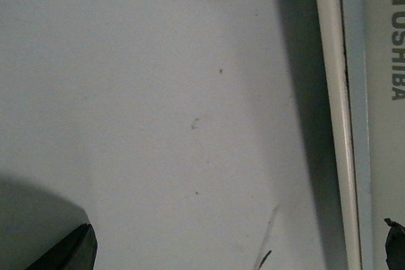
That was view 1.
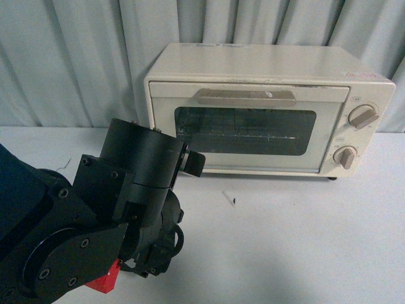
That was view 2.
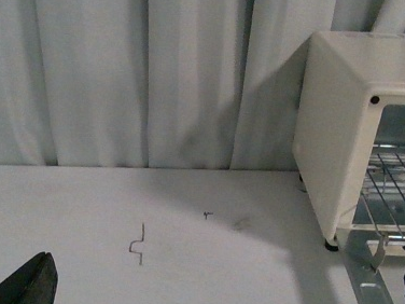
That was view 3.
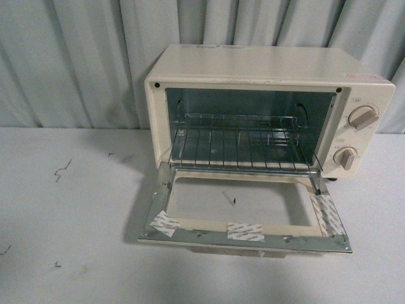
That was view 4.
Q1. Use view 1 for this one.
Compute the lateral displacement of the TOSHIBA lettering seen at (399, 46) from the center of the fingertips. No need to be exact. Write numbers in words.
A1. right: six centimetres

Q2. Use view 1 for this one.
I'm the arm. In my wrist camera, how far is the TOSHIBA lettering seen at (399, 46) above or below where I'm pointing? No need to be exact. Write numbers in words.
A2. up: four centimetres

